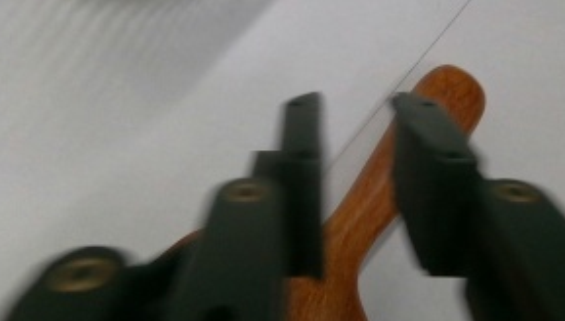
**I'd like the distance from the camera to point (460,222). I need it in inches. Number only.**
3.2

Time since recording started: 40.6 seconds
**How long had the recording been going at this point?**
The recording had been going for 40.6 seconds.

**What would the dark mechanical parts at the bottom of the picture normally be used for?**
They are normally used for gripping and picking up objects.

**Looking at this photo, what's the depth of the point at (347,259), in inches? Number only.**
5.3

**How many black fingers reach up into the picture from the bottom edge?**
There are two black fingers.

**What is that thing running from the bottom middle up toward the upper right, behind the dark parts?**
It is a smooth, reddish-brown wooden object with a rounded handle-like end.

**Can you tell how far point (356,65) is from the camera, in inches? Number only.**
7.3

